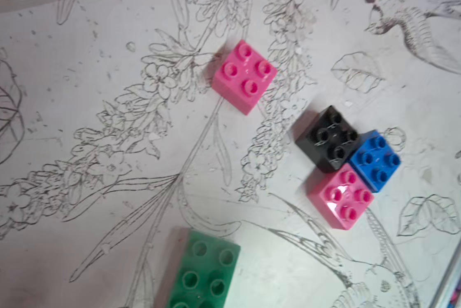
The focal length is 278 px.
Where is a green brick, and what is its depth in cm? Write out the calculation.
Pixel: (196, 296)
Edge pixels: (171, 290), (223, 306)
Apparent size = sqrt((223 - 171)^2 + (306 - 290)^2) = 54 px
Real size ≈ 3.2 cm
Depth = focal length * real size / apparent size = 278 * 3.2 / 54 = 16.5 cm
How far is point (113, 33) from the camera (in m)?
0.182
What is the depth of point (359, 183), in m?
0.197
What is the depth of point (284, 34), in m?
0.216
